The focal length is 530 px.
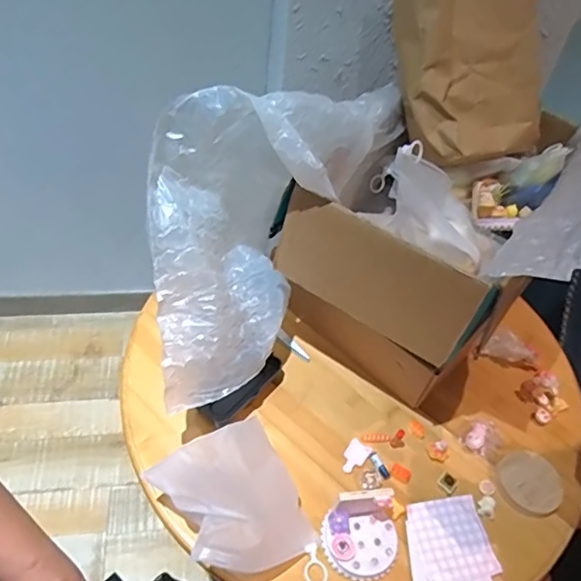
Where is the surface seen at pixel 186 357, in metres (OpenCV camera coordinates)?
(-0.104, 0.067, 0.527)

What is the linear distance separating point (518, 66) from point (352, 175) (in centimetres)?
23.5

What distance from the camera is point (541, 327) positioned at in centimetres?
73.5

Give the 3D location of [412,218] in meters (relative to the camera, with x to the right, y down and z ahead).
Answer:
(0.122, -0.072, 0.527)

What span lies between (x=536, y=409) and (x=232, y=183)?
1.499 feet

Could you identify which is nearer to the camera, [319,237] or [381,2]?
[319,237]

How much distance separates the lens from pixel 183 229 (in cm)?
51.3

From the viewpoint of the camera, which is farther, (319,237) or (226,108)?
(319,237)

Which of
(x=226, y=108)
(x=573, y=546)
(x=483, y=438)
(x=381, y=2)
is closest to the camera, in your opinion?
(x=226, y=108)

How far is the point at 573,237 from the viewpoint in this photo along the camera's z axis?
0.47m

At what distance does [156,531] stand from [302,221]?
732mm

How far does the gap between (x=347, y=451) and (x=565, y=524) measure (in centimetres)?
24.3

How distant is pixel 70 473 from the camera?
1.04 m

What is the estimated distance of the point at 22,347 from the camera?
3.964 ft

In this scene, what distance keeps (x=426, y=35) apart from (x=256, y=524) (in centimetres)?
52.7

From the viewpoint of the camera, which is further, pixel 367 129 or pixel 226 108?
pixel 367 129

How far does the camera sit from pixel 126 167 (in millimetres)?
903

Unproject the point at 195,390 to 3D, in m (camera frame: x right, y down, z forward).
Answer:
(-0.097, 0.103, 0.540)

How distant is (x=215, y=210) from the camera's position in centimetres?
56.3

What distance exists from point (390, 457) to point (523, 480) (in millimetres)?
145

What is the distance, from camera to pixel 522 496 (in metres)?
0.57

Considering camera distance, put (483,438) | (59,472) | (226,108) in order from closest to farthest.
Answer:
(226,108), (483,438), (59,472)

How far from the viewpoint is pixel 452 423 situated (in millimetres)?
626
